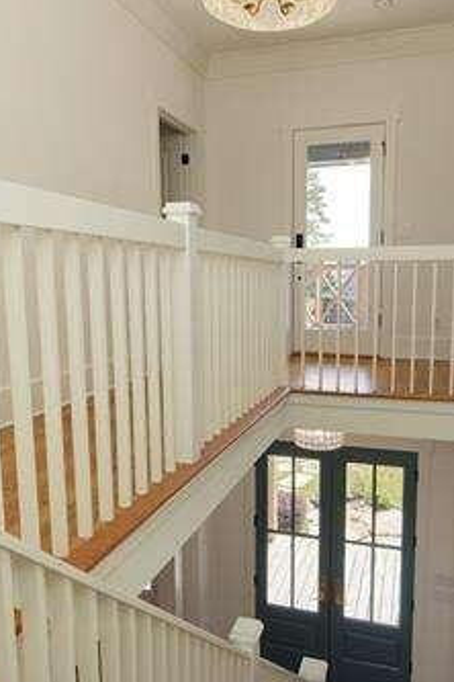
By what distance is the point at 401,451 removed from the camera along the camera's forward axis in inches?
192

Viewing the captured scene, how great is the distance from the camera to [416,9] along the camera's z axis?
413cm

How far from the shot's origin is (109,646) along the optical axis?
134cm

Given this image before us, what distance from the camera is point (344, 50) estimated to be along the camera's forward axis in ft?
15.4

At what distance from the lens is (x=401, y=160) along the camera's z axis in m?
4.67

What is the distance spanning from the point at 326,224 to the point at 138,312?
3.49 meters

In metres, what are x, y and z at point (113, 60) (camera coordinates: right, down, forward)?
(-0.71, -1.78, 3.68)

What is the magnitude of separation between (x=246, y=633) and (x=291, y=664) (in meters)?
3.53

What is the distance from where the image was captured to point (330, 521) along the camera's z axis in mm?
5224

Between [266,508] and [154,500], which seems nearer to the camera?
[154,500]

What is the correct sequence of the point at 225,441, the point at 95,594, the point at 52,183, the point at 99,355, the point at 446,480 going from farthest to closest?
the point at 446,480, the point at 52,183, the point at 225,441, the point at 99,355, the point at 95,594

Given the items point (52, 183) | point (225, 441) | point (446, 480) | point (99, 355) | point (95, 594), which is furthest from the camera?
point (446, 480)

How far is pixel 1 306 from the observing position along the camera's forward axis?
2822 mm

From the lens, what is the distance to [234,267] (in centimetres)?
269

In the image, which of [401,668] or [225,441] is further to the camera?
[401,668]

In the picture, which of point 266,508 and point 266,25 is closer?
point 266,25

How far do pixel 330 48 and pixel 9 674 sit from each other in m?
4.94

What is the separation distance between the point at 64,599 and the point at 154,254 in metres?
1.13

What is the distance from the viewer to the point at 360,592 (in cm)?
516

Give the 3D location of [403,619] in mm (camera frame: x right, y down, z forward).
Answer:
(1569, 2452, 4935)

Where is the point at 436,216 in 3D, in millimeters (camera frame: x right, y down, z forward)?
(1734, -1029, 4620)

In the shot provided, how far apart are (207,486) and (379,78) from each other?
3.83 m

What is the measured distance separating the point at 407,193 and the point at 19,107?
3109 millimetres
